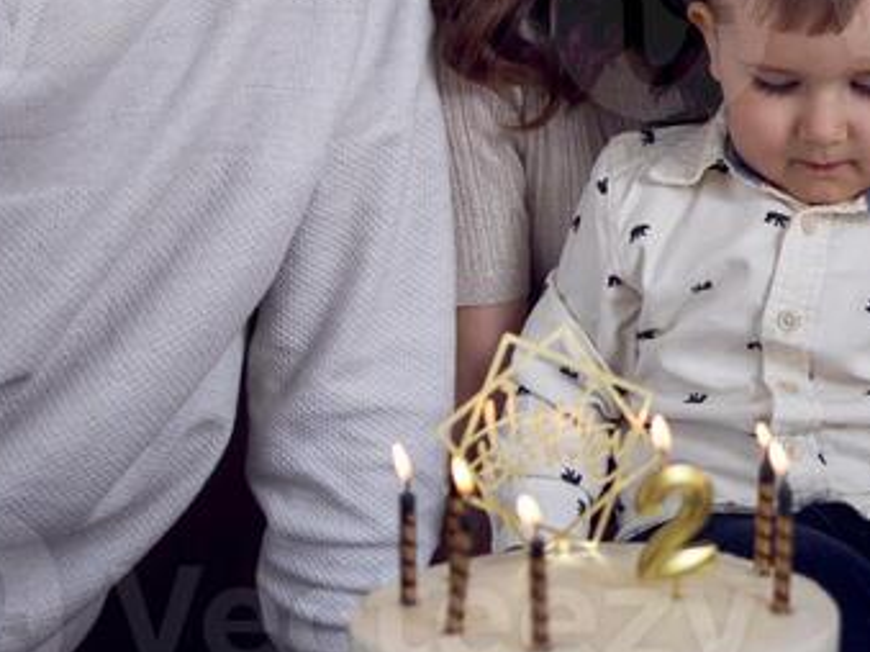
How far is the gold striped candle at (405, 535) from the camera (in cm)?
136.2
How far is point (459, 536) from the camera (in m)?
1.335
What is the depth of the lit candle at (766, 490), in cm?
138.1
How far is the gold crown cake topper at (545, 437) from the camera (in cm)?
172.7
